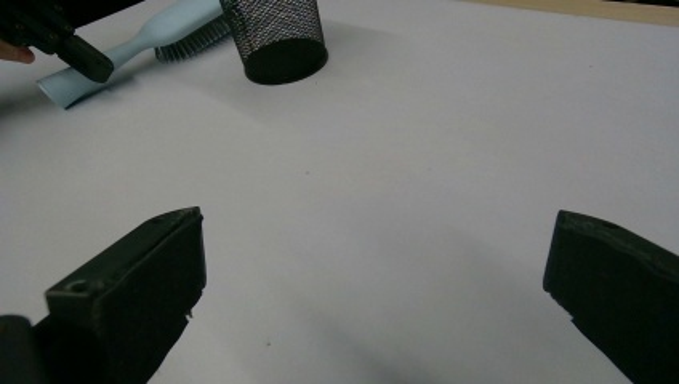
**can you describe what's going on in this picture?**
two dark gripper fingers reach in from the bottom corners over a mostly empty white surface. near the top left there's a light blue hairbrush and a black mesh holder, with another dark object and a bit of a hand at the left edge.

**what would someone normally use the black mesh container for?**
it's normally used to hold pens and pencils on a desk.

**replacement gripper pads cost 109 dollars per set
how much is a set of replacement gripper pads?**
109 dollars

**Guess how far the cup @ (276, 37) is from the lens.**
around 29.3 centimeters

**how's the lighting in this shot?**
fairly dim, with soft shadows

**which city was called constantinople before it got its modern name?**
istanbul, in turkey, used to be called constantinople.

